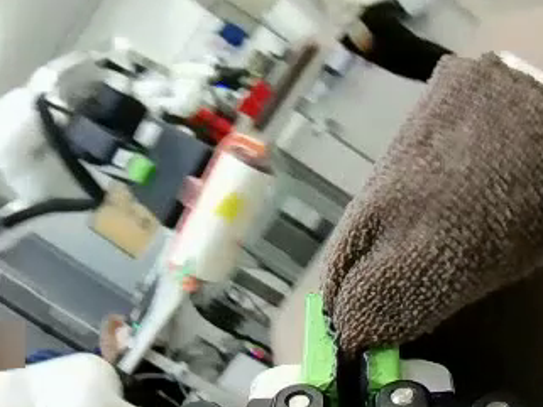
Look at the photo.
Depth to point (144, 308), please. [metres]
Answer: 2.572 m
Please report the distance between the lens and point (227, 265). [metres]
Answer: 0.482 m
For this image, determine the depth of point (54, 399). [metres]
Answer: 0.672 m
